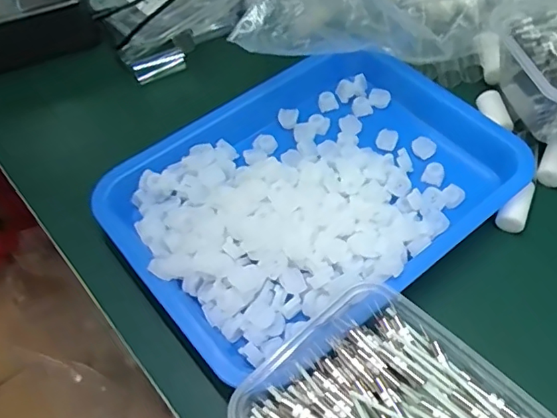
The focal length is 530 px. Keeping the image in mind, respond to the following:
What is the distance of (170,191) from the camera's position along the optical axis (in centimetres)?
42.6

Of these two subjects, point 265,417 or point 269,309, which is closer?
point 265,417

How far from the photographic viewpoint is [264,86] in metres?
0.47

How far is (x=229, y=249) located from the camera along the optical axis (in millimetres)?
369

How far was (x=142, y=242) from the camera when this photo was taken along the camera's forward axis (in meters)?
0.39

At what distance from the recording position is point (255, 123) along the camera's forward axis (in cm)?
46.7

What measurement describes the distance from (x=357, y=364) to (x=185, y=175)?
220mm

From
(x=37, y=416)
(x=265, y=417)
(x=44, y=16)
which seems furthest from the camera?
(x=37, y=416)

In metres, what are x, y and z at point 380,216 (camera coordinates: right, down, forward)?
(0.074, 0.006, 0.375)

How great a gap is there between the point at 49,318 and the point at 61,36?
2.752 ft

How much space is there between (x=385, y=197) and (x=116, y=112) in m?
0.31

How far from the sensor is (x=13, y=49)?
0.56 m

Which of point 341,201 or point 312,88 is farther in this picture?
point 312,88

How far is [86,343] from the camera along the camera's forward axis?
1.10 m

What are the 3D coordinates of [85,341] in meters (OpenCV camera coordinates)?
(-0.381, 0.268, 1.100)

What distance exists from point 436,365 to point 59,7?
484mm

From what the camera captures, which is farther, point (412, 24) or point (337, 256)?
point (412, 24)

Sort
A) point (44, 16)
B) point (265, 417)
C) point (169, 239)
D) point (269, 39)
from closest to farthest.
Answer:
point (265, 417) < point (169, 239) < point (269, 39) < point (44, 16)

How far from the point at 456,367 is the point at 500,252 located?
0.432 feet

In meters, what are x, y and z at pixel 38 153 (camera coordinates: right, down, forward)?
(-0.264, -0.060, 0.633)

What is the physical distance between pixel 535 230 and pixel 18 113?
0.52m

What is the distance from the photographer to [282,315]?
35.1 cm

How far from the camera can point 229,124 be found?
45.7 centimetres
